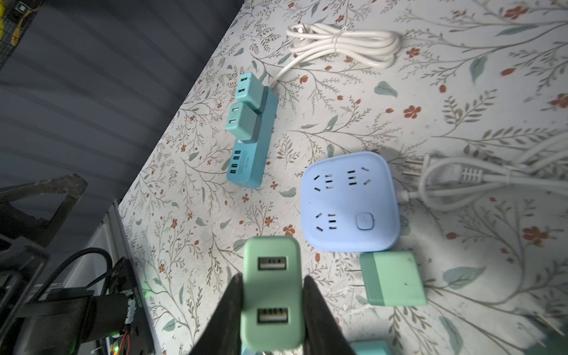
If the pale blue socket hub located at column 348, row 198 were mistakenly moved to exactly where the blue socket block located at column 247, row 160 is, would it shift to the left or right?
(a) right
(b) left
b
Which way, leftward or rightward in the camera's view, must the teal plug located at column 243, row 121 be slid to knock into the pale blue socket hub?
(a) leftward
(b) rightward
b
If objects were handed over in order from the top of the image to the bottom, which of the pale blue socket hub or the teal plug would be handed over first?
(a) the teal plug
(b) the pale blue socket hub
a
